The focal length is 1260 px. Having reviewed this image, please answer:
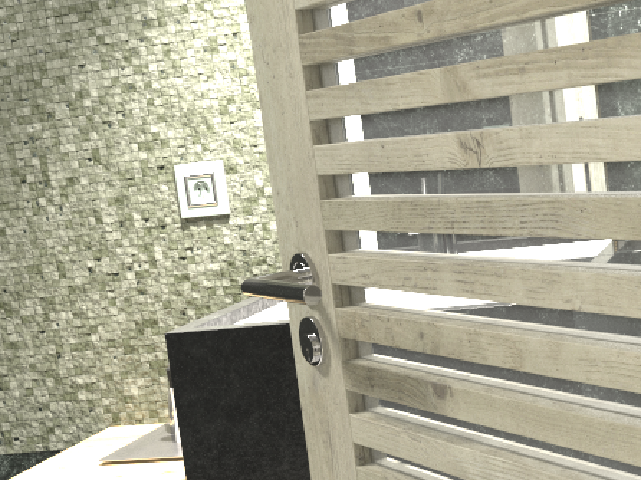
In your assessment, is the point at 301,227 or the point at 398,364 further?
the point at 301,227

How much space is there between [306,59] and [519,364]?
0.50m

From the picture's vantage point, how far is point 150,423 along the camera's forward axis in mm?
3240

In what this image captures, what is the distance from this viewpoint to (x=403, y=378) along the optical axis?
1411 millimetres

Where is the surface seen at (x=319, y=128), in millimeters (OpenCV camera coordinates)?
(1, -134, 1528)

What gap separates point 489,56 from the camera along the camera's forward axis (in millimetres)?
1191

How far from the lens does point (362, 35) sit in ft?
4.49

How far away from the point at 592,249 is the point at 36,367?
245 cm

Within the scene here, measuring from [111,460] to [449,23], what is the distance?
74.5 inches

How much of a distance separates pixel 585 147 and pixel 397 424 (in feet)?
1.72

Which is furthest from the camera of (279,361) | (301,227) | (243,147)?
(243,147)

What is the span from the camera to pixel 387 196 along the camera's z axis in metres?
1.42

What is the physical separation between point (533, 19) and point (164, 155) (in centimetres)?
209

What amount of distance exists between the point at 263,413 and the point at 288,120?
99 centimetres

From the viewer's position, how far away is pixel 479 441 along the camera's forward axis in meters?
1.32

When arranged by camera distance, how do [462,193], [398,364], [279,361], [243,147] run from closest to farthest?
[462,193], [398,364], [279,361], [243,147]

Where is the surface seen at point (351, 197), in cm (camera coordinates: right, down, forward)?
(4, -5, 150)

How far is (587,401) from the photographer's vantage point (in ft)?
3.73

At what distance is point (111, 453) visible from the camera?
9.65 feet

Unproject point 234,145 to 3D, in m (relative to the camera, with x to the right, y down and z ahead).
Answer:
(-0.20, -0.22, 3.06)

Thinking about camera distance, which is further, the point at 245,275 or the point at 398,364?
the point at 245,275

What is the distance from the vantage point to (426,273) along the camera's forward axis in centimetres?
133
